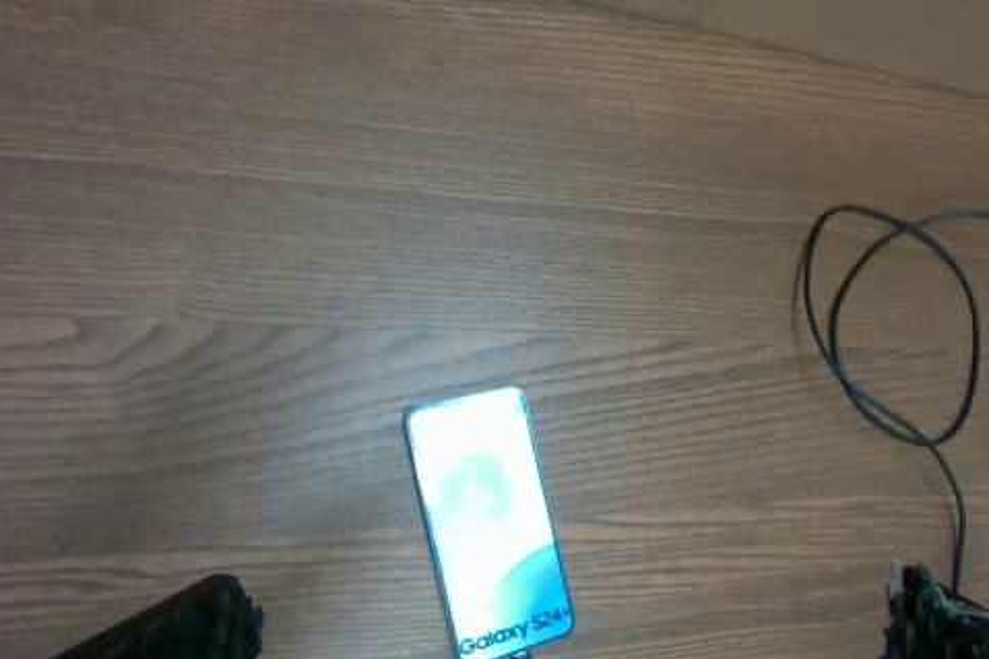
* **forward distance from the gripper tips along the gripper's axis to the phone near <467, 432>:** 28.3 centimetres
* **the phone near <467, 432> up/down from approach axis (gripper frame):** 14.2 centimetres down
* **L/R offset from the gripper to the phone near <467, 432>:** 6.8 centimetres left
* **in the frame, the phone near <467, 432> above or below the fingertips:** above
